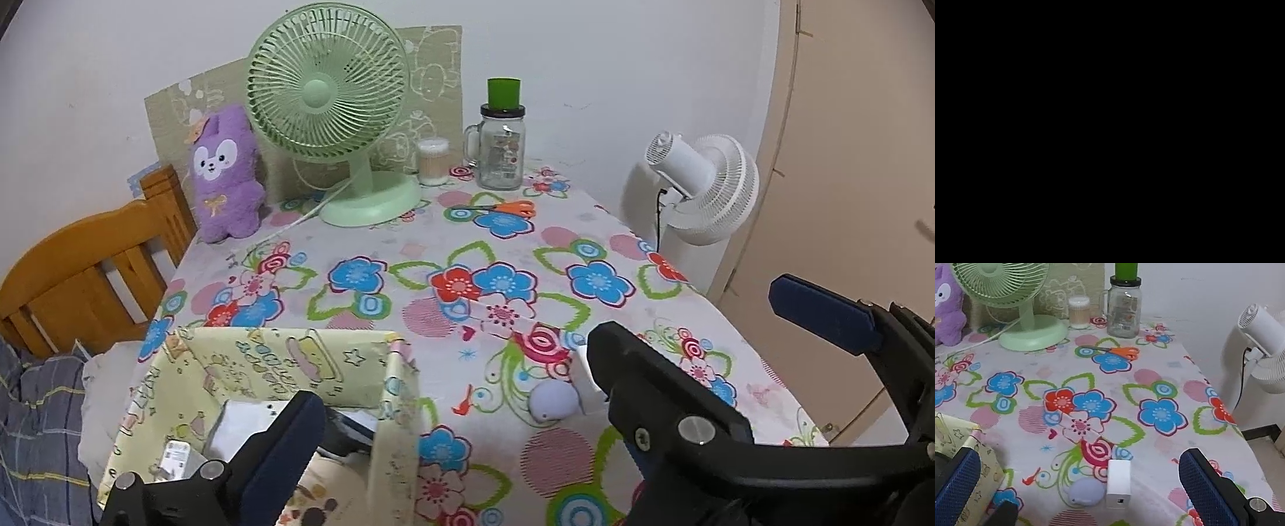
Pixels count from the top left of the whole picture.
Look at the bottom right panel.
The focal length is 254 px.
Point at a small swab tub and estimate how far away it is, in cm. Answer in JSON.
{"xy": [1079, 312], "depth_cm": 62.1}
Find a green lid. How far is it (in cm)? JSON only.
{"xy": [1126, 269], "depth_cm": 50.6}
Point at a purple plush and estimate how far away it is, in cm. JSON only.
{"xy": [943, 308], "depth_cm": 56.1}
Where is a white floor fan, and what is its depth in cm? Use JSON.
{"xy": [1279, 349], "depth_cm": 56.2}
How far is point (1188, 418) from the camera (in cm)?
37.4
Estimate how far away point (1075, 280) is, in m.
0.648
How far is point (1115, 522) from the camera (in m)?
0.248
